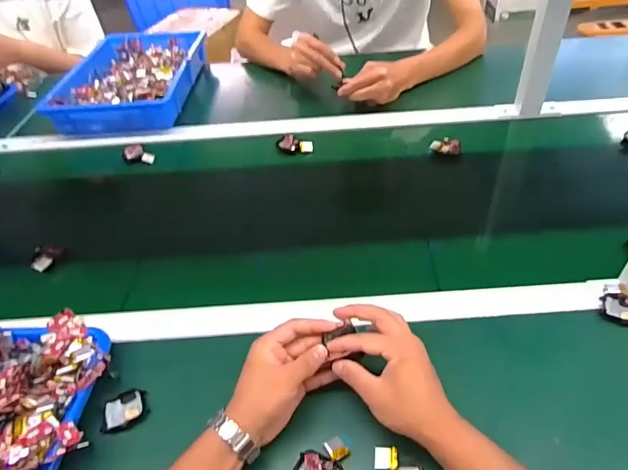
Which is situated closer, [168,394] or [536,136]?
[168,394]

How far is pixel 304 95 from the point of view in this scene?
954mm

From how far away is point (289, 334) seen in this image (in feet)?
1.448

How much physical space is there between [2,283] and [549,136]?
0.909 metres

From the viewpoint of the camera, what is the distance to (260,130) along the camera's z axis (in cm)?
81.7

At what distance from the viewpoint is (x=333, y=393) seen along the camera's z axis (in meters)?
0.474

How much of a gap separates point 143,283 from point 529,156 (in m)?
0.717

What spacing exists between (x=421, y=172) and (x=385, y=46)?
1.115ft

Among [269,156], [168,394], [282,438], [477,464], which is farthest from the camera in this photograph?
[269,156]

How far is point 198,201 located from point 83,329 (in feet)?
0.985

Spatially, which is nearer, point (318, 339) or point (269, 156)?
point (318, 339)

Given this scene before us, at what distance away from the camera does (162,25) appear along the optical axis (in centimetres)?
243.7

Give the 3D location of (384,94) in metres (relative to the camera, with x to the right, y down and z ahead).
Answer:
(0.136, -0.265, 0.832)

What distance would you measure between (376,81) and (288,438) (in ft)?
2.092

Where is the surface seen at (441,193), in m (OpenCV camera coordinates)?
(0.354, -0.113, 1.189)

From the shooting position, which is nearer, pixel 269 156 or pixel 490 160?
pixel 269 156

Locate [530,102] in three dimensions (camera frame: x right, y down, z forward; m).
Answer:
(0.394, -0.240, 0.773)

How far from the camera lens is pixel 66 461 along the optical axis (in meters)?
0.440

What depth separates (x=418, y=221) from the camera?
1.239 meters

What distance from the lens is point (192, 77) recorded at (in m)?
0.975

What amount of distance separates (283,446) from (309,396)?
0.055 m

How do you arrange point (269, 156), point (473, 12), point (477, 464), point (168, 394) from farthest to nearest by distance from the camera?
point (473, 12) → point (269, 156) → point (168, 394) → point (477, 464)

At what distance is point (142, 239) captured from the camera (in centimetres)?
72.6
